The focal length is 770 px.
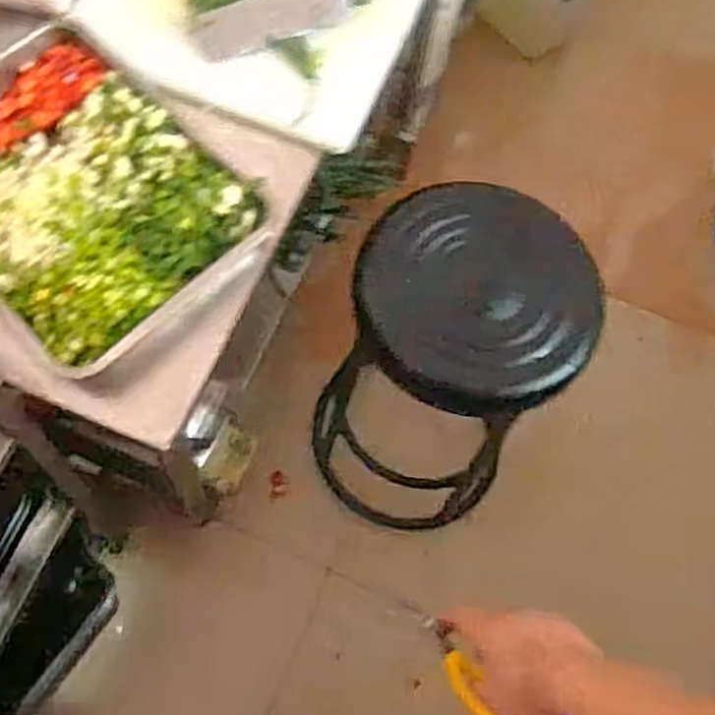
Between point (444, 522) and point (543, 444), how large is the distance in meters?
0.24

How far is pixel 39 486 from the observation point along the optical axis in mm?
1037

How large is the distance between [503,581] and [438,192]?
0.81 meters

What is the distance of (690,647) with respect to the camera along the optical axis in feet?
4.73

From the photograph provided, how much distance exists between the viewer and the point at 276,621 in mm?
1320

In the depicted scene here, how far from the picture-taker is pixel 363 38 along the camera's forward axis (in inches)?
36.16

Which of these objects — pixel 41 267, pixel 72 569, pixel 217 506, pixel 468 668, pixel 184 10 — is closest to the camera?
pixel 468 668

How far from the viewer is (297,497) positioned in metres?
1.51

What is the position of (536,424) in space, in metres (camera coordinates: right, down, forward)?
(0.327, 0.120, 1.474)

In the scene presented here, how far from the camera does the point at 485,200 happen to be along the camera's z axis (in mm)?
1005

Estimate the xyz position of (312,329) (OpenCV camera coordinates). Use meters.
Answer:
(-0.090, -0.055, 1.479)

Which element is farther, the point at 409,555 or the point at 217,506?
the point at 409,555

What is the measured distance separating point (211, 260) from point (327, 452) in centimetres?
77.3

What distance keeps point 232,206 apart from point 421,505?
33.76 inches

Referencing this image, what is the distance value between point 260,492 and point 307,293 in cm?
39.2

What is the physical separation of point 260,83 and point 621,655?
3.932ft

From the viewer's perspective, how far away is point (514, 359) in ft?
3.14

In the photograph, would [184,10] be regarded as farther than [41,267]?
Yes

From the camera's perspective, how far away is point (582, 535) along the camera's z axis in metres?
1.46

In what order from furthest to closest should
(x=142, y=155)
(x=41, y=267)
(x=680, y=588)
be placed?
(x=680, y=588) > (x=142, y=155) > (x=41, y=267)

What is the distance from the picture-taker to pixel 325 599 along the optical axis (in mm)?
1354

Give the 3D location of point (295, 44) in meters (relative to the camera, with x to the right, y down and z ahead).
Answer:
(-0.076, -0.379, 0.902)

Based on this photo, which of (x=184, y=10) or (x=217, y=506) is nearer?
(x=184, y=10)
